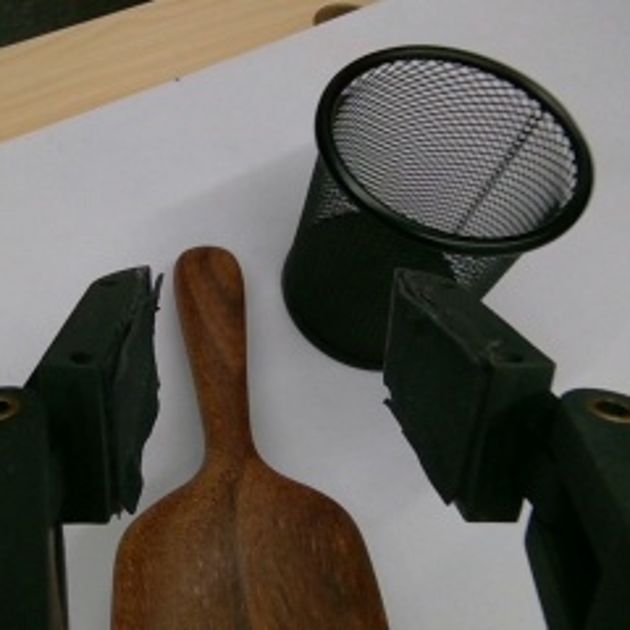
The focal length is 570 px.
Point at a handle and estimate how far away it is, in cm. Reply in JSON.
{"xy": [206, 269], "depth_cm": 24.3}
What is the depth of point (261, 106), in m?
0.321
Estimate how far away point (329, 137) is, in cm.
17.9
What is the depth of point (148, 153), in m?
0.300
